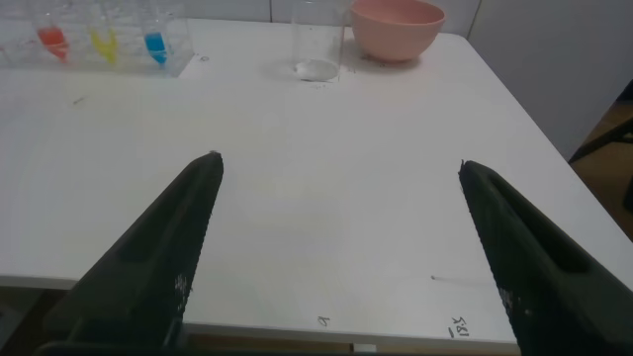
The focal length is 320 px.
In terms of distance to the camera, between the spot at [527, 257] and the spot at [33, 86] the larger belongs to the spot at [33, 86].
The camera sees the spot at [294, 166] at a depth of 12.8 in.
Between the spot at [217, 104] and the spot at [523, 192], the object deeper in the scene is the spot at [217, 104].
Straight-line distance, the spot at [217, 104] to the spot at [33, 86]: 10.0 in.
The spot at [485, 65] is at a depth of 21.0 in.
Measured from the camera, the spot at [60, 59] is 18.4 in away.
